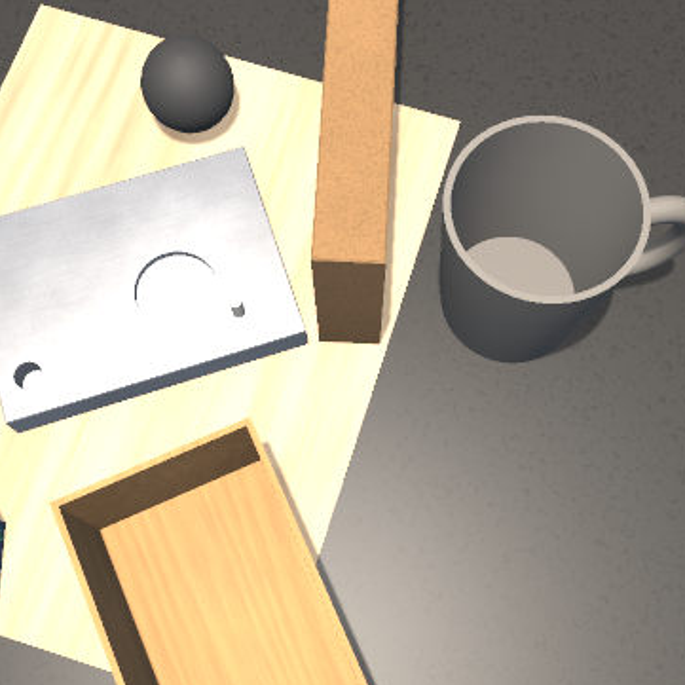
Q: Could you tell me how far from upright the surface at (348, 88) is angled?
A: 90°.
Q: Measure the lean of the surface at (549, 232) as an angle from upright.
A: 5°.
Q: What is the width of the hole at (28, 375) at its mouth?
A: 1.1 centimetres.
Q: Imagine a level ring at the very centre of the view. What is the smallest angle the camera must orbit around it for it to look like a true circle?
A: 20°.
